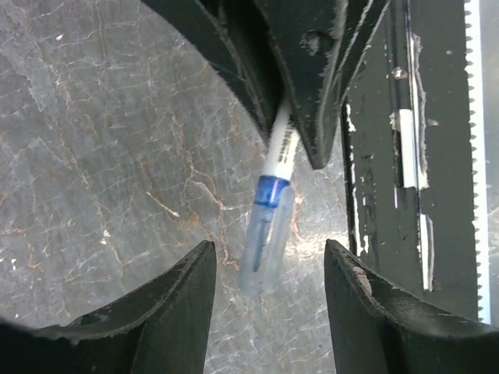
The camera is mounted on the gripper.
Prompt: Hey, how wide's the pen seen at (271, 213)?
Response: 0.6 in

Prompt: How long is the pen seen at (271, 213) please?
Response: 2.5 in

